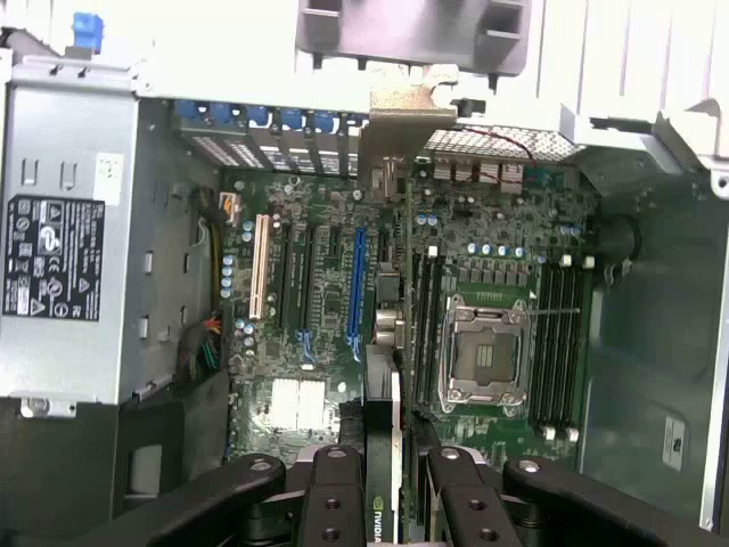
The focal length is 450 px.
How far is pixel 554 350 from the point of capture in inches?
15.28

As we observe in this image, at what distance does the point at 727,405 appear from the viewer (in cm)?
24.4

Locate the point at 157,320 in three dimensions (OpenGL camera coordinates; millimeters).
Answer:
(-130, -26, -281)

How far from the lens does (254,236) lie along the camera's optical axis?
1.238 feet

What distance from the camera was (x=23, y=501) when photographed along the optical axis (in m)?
0.235

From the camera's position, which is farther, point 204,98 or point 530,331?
point 530,331

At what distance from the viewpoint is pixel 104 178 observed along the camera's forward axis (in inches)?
9.19

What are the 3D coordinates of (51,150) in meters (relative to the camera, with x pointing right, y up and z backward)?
(-0.163, 0.067, -0.232)

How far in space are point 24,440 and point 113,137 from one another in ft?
0.547

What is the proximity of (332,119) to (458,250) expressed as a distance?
6.78 inches

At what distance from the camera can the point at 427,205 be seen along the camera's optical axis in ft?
1.259

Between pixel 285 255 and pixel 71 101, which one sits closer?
pixel 71 101

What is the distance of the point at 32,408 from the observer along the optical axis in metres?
0.235

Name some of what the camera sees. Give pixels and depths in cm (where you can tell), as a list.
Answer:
- gpu (393,343)
- processor socket (485,358): 38.6 cm

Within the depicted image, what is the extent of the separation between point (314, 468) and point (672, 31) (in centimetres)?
50.7

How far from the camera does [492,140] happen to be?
31.0 centimetres

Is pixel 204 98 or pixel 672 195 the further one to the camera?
pixel 672 195

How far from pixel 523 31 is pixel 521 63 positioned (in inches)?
1.09
